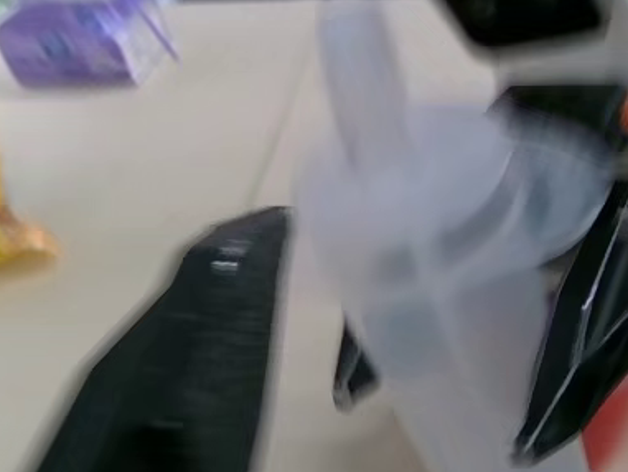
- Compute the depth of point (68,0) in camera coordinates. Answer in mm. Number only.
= 583
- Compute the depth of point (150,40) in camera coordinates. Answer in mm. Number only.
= 625
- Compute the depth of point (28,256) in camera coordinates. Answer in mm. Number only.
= 448
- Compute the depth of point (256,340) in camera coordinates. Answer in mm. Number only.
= 84
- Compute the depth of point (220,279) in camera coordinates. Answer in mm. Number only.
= 83
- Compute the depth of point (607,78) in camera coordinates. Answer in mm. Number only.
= 166
